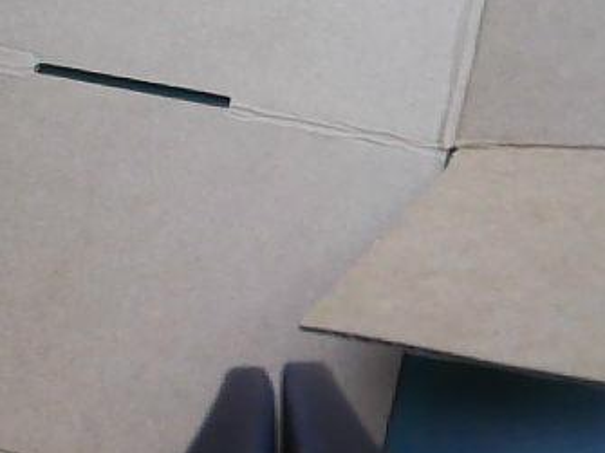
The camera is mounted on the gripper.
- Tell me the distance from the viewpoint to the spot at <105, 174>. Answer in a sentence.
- Seen from the camera, the spot at <105, 174> lies at a depth of 22.9 centimeters.
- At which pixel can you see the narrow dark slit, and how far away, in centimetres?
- <132, 83>, 23.7 centimeters
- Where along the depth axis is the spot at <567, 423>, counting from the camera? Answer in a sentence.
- From the lens, the spot at <567, 423> is about 19.9 centimeters away.
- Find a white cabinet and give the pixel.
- I can't find the white cabinet in this picture.
